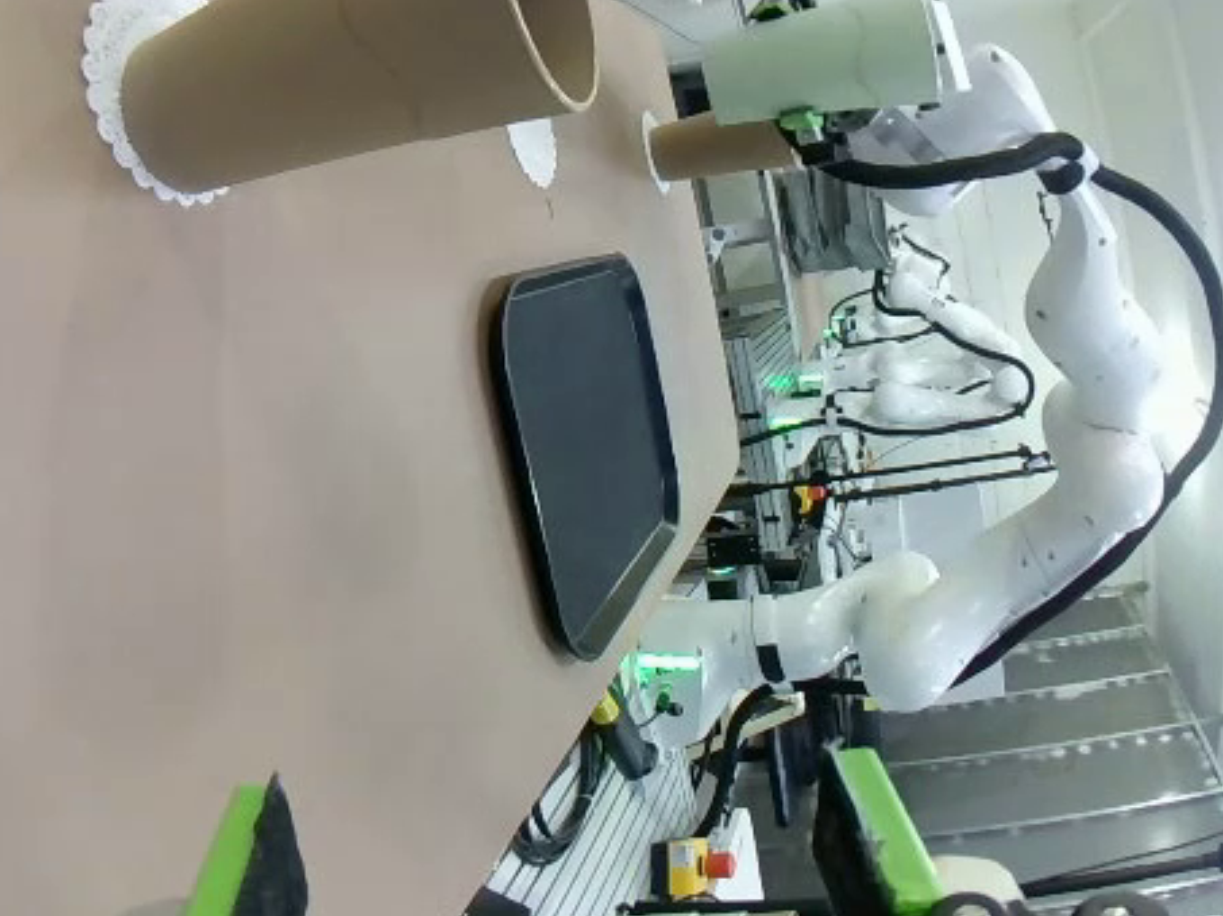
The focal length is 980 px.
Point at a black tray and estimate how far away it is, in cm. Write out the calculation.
Location: (571, 336)
Endpoints: (555, 269), (624, 616)
Apparent size = sqrt((624 - 555)^2 + (616 - 269)^2) = 354 px
Real size ≈ 26.2 cm
Depth = focal length * real size / apparent size = 980 * 26.2 / 354 = 72.5 cm
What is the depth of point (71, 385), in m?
0.287
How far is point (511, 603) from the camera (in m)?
0.578
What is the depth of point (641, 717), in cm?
110.6
